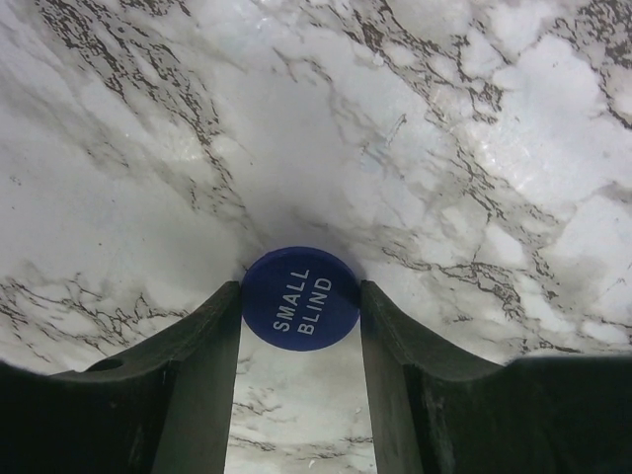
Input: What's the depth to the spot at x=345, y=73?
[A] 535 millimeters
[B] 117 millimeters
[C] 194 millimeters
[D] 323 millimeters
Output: [B]
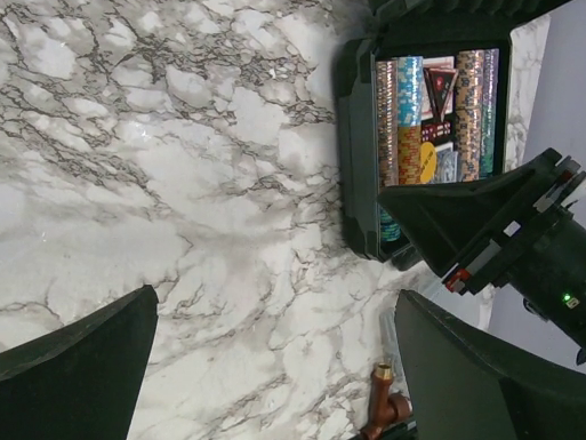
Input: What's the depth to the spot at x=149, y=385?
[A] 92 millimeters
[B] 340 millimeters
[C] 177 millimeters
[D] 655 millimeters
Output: [B]
